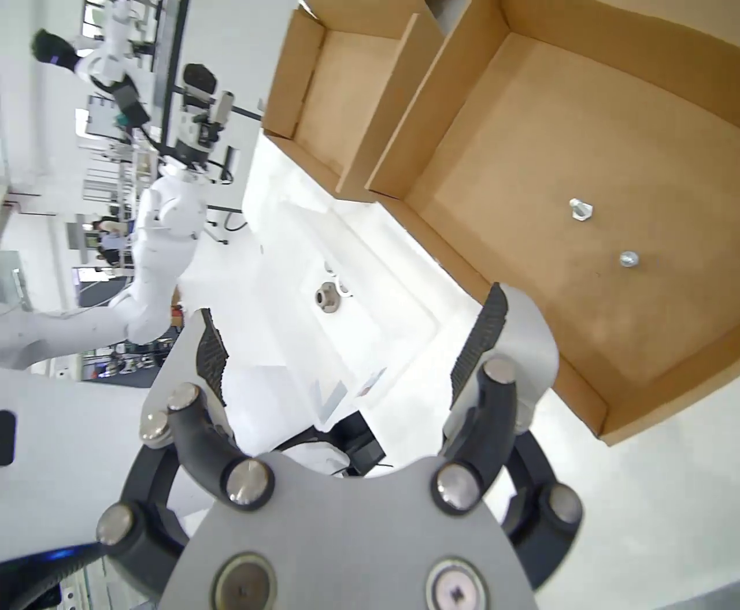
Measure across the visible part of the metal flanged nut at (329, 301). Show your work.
Actual size ≈ 5.4 cm
Opposite edges: (322, 284), (334, 312)
Size in the image = √((334 − 322)² + (312 − 284)²) = 30 px
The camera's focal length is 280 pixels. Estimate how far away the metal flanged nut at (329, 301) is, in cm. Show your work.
Distance from the camera = focal length × actual size / size in the image = 280 × 5.4 / 30 = 50.4 cm
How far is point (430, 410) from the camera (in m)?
0.353
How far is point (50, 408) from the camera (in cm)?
32.8
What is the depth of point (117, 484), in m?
0.329
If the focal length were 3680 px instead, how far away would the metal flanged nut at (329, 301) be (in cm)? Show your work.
Distance from the camera = focal length × actual size / size in the image = 3680 × 5.4 / 30 = 662.4 cm
